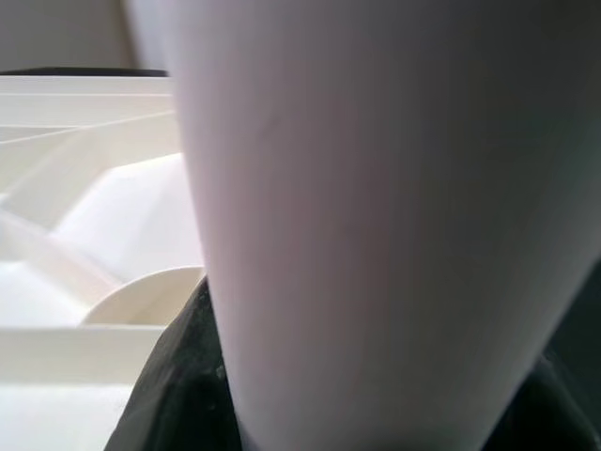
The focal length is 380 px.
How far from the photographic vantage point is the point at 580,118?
4.1cm

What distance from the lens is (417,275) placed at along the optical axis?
4.9 cm

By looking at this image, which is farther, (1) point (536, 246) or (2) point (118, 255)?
(2) point (118, 255)

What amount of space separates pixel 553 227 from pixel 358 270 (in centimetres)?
2.5

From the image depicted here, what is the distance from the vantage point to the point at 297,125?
44mm

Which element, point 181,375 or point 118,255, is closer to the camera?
point 181,375

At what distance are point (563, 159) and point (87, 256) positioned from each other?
200 millimetres

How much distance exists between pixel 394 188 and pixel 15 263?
0.681 ft

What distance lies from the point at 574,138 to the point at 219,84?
42mm

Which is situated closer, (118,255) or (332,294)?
(332,294)

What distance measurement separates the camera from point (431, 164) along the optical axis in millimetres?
42

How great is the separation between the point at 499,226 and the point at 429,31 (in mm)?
24

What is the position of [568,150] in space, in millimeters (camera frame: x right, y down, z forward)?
(31, -8, 43)

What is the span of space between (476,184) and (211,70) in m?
0.04

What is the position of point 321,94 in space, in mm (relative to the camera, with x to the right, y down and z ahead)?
(3, -14, 42)

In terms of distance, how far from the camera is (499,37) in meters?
0.04

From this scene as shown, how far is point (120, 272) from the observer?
17.3 centimetres

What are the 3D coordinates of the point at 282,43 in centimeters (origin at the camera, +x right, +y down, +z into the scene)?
(-0.2, -1.9, 4.1)

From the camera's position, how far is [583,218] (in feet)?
0.16

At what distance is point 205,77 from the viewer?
0.05m

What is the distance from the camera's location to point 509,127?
0.04 metres
